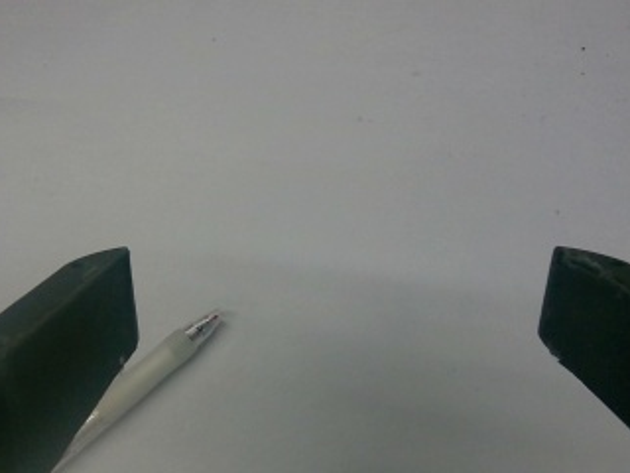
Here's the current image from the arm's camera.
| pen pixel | (160, 359) |
